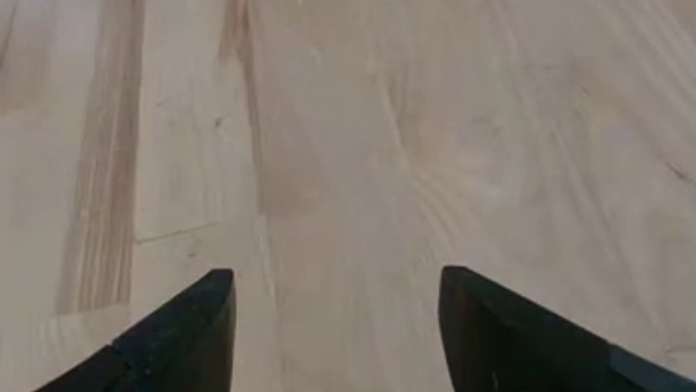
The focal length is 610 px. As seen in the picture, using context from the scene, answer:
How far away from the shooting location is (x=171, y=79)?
232mm

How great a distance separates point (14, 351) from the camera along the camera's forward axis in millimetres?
181

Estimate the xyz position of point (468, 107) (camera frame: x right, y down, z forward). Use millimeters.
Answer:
(37, -28, 198)

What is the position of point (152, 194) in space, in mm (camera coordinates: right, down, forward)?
(-67, -1, 203)

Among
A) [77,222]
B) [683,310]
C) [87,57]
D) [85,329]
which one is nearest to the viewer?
[683,310]

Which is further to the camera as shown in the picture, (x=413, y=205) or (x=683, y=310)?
(x=413, y=205)

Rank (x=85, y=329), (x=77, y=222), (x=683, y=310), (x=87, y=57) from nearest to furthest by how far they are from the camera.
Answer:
(x=683, y=310) → (x=85, y=329) → (x=77, y=222) → (x=87, y=57)

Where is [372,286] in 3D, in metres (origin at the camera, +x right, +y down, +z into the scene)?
(0.006, 0.025, 0.172)

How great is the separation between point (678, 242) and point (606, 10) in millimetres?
85

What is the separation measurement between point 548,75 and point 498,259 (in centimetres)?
6.6

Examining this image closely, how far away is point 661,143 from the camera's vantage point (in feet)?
0.59

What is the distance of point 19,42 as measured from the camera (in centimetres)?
26.5

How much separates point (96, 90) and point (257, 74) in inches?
2.74

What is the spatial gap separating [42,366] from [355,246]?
0.334 feet

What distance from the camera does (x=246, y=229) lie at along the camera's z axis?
7.44 inches

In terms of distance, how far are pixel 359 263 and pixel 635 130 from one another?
0.285 feet

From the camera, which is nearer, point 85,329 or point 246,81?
point 85,329

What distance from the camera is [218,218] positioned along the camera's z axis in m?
0.19

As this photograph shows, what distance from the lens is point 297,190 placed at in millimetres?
193

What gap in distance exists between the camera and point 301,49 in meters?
0.23

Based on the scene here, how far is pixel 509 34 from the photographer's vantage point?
8.31 inches

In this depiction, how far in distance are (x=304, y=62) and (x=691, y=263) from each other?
0.440ft
